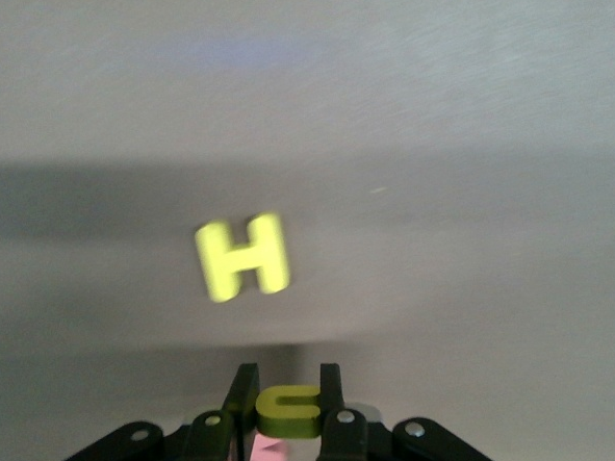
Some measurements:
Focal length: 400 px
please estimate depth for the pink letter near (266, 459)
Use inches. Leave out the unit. 7.3
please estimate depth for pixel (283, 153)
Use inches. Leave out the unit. 6.2
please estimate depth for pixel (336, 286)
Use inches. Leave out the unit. 6.8
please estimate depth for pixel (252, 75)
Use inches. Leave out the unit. 5.9
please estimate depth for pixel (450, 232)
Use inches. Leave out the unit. 6.6
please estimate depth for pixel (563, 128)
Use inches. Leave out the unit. 6.3
